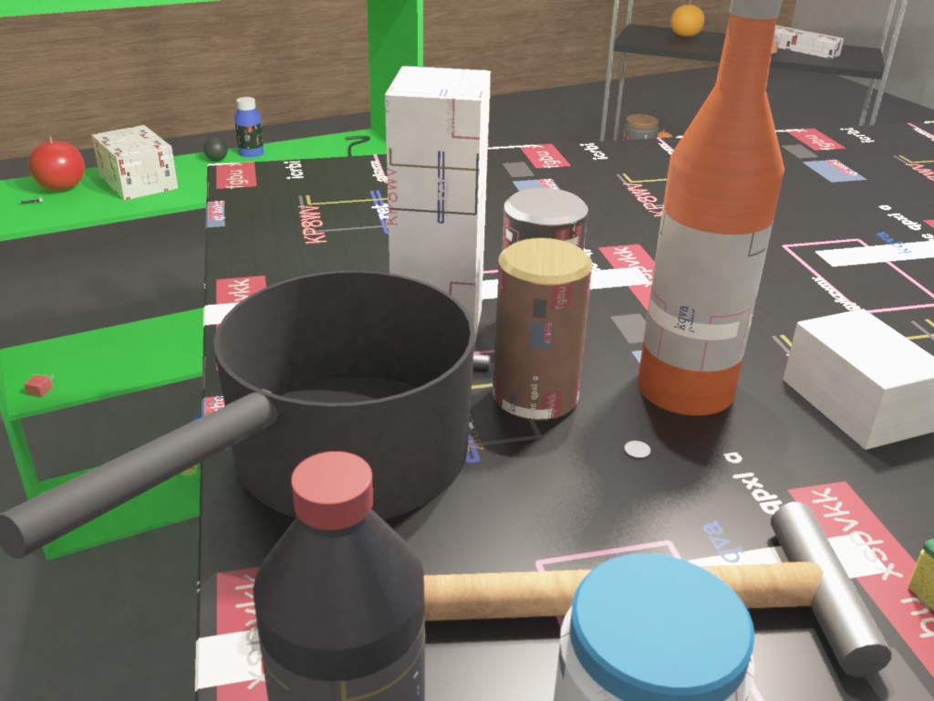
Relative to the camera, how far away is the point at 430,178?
68.6 centimetres

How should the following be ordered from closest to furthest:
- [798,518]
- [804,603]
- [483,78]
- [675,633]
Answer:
1. [675,633]
2. [804,603]
3. [798,518]
4. [483,78]

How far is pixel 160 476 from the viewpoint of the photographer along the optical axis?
472 mm

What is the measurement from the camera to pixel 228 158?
5.192 ft

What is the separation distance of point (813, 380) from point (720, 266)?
14.3 centimetres

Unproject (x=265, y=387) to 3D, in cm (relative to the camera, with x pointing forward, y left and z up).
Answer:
(68.2, 14.9, -2.7)

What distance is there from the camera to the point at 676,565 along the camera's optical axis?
39.8 centimetres

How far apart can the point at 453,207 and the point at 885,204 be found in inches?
23.75

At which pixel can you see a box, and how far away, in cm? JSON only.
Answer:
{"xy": [863, 377], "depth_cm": 65.3}

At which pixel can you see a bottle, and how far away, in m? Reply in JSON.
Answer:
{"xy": [340, 595], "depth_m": 0.348}

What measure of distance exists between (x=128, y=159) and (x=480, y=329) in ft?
2.773

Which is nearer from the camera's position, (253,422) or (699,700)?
(699,700)

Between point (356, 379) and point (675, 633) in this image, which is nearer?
point (675, 633)

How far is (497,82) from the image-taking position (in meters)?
3.931

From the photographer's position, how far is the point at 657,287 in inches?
26.35

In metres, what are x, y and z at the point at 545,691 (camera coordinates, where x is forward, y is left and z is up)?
(0.485, -0.042, -0.180)

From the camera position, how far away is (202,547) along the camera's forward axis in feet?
1.863

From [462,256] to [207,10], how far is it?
2932 mm

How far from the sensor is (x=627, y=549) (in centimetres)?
57.5
